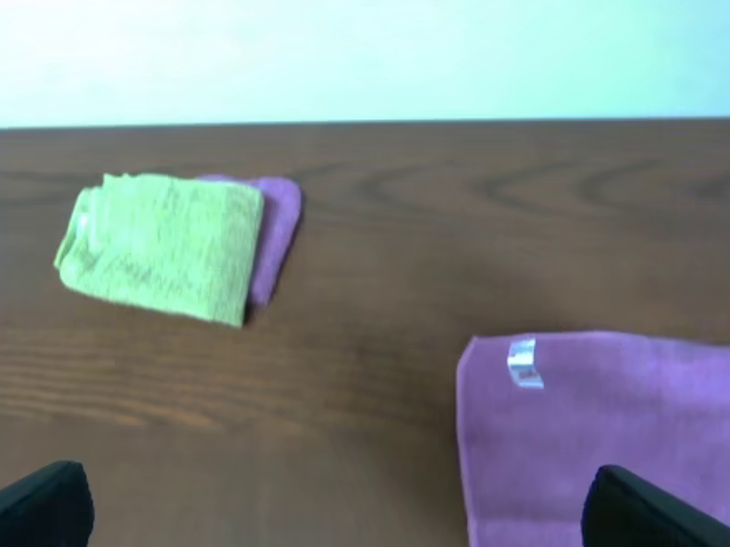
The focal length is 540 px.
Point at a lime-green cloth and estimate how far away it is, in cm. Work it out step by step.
Position in the image: (158, 243)
Opposite edges: (71, 222), (253, 258)
Span in pixels = √((253 − 71)² + (258 − 222)²) = 186 px
Physical span ≈ 15.6 cm
Distance = focal length × physical span ÷ span in pixels = 540 × 15.6 ÷ 186 = 45.3 cm
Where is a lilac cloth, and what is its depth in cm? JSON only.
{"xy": [729, 421], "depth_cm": 36.3}
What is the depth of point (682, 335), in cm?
40.7
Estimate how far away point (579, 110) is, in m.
0.566
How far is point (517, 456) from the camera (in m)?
0.362
